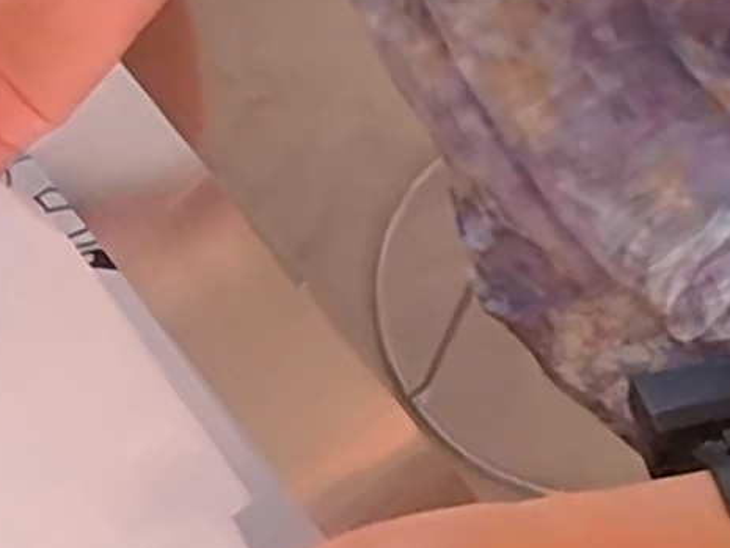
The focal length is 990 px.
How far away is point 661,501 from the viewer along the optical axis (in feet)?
0.937

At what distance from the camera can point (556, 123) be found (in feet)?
1.268

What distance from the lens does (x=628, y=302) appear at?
39.5 centimetres

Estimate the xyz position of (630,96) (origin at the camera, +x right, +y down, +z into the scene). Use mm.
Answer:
(101, -67, 394)

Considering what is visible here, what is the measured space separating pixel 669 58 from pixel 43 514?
0.290 meters

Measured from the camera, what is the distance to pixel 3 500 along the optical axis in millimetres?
310

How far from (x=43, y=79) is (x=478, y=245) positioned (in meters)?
0.306

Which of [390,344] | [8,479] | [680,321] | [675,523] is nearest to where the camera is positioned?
[675,523]

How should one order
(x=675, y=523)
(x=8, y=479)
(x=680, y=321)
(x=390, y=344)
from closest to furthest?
(x=675, y=523) → (x=8, y=479) → (x=680, y=321) → (x=390, y=344)

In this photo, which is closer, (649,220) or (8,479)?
(8,479)

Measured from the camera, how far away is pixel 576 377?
548mm

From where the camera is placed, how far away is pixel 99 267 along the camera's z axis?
0.365 m

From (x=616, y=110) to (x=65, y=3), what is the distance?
0.673 feet

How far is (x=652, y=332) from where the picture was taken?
0.390m

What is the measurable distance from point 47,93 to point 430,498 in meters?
0.552

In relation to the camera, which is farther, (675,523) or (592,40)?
(592,40)

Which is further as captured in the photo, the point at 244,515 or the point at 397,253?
the point at 397,253

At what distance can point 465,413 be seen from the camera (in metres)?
0.814

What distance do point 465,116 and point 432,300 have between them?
445mm

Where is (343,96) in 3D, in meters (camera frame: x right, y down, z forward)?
(-0.020, -0.152, 0.875)

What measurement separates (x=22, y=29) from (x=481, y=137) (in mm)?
182

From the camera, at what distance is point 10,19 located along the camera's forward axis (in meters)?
0.302

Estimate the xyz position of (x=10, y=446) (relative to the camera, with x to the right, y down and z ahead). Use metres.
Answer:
(-0.116, 0.056, 0.314)
